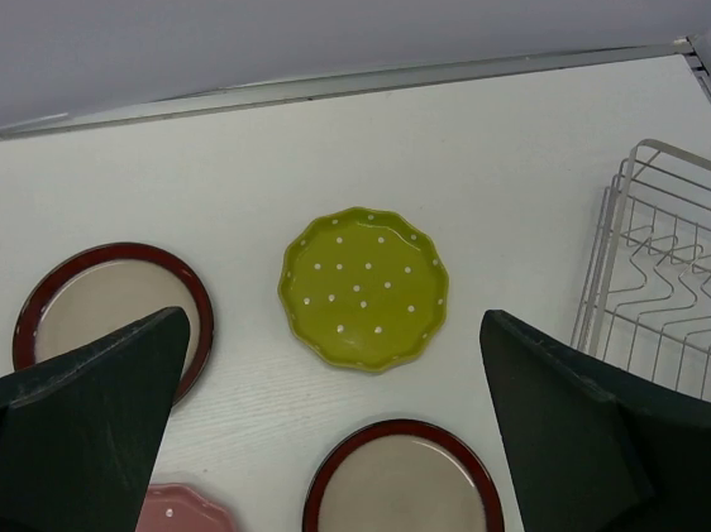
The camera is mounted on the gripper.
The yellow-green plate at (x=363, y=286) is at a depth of 0.580 m.
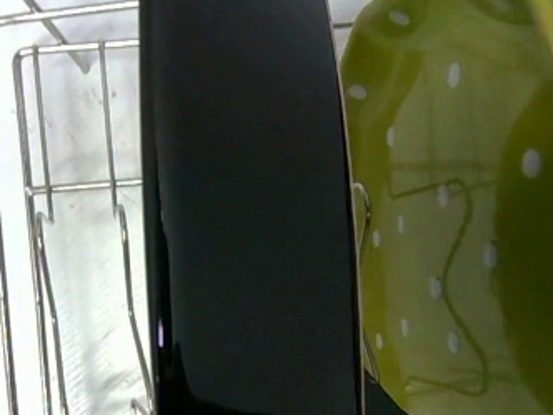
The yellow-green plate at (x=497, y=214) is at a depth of 0.181 m.
